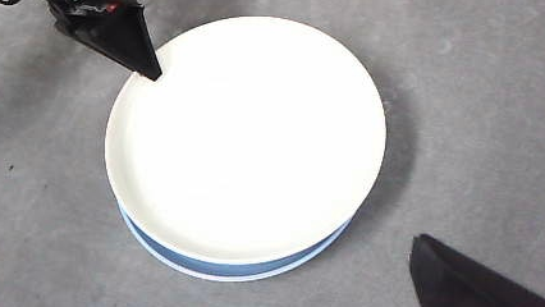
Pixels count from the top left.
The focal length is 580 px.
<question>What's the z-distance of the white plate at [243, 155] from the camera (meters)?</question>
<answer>0.429 m from the camera.</answer>
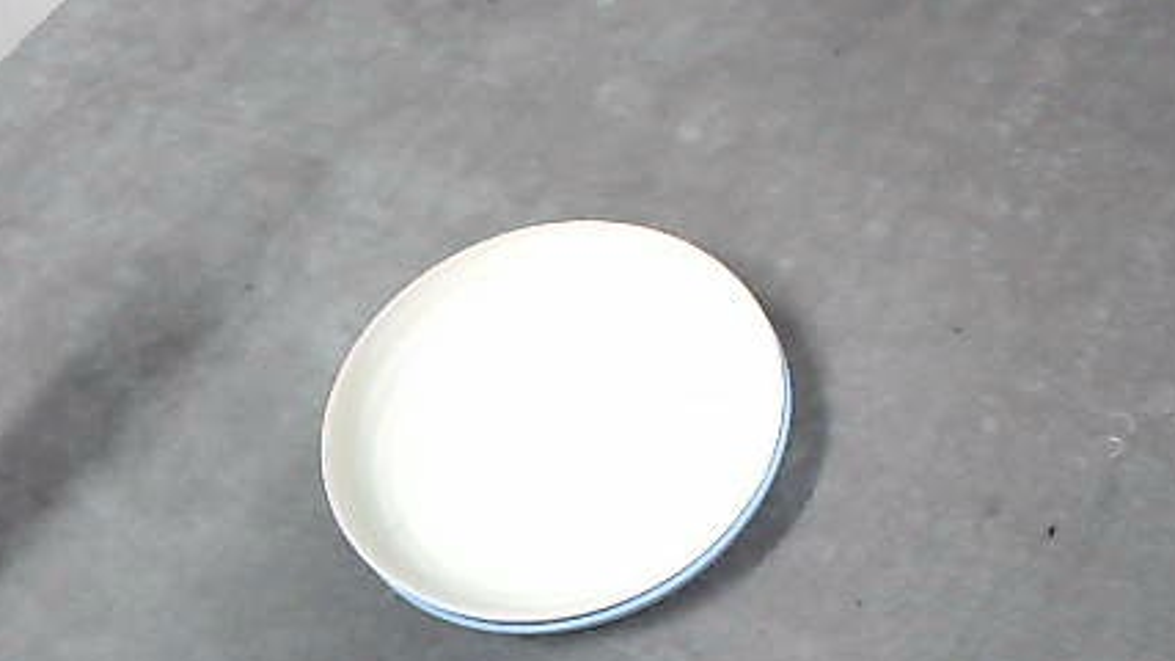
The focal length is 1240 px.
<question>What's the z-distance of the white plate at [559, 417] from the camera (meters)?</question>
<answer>0.552 m from the camera.</answer>
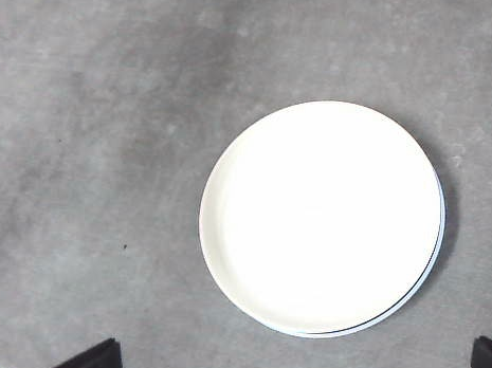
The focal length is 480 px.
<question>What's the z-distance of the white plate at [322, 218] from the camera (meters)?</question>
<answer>0.426 m from the camera.</answer>
